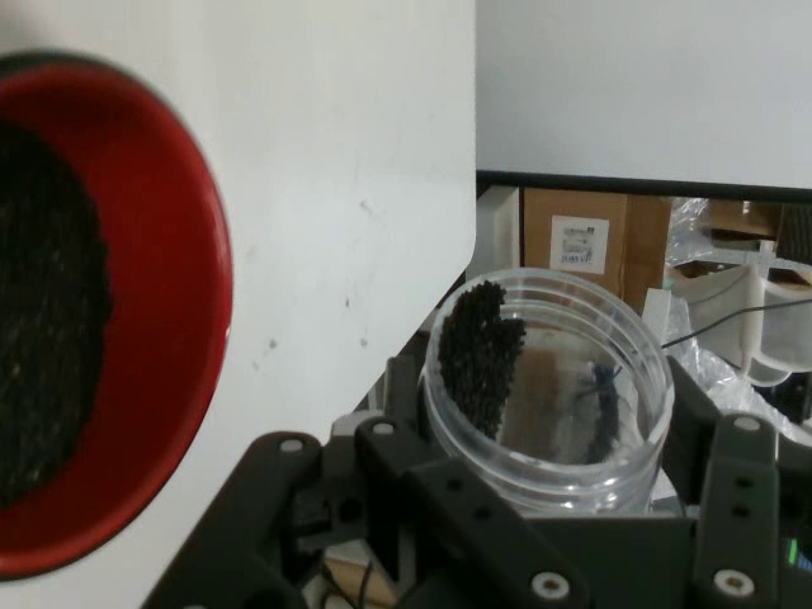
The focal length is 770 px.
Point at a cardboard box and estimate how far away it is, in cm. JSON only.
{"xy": [590, 240], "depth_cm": 134.1}
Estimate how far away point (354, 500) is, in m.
0.143
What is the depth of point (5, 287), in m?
0.224
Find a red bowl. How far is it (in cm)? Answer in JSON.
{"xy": [176, 316], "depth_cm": 30.3}
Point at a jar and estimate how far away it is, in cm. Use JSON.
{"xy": [546, 382], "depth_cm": 21.6}
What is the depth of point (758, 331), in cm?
231.3
